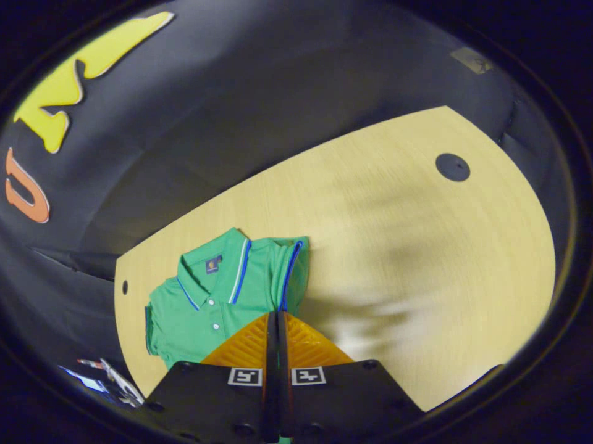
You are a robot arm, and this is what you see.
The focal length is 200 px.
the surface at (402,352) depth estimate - 15cm
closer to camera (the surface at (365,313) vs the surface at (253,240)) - the surface at (365,313)
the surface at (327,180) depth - 29cm
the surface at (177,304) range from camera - 29cm
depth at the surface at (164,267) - 36cm
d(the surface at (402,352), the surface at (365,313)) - 8cm
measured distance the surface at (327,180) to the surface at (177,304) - 37cm
